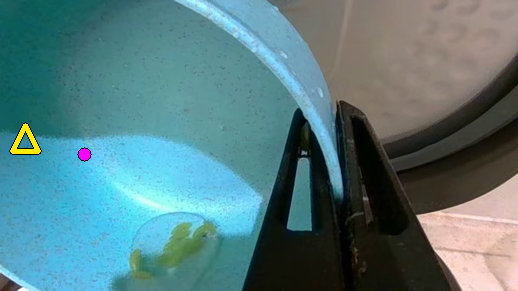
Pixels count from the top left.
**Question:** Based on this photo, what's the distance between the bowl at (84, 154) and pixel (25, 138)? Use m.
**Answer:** Approximately 0.023 metres.

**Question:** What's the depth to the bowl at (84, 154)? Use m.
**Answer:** Approximately 0.176 metres.

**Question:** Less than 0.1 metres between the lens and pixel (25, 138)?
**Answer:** No.

